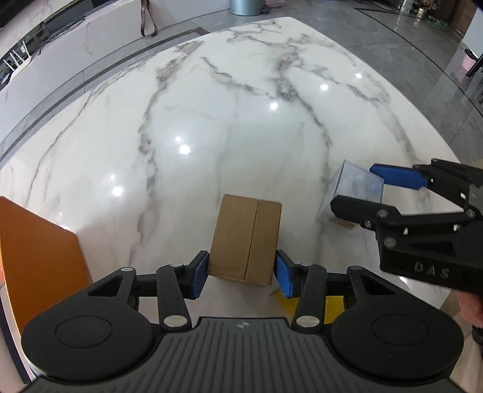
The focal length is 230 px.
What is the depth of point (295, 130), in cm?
25.0
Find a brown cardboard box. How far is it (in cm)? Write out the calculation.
Position in the image: (244, 246)
Edge pixels: (214, 234), (276, 244)
Size in the image = √((276 - 214)² + (244 - 234)²) = 63 px
Physical size ≈ 4.1 cm
Distance from the camera = focal length × physical size / size in the image = 230 × 4.1 / 63 = 15.0 cm
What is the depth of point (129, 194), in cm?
22.4
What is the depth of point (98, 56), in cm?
99.5
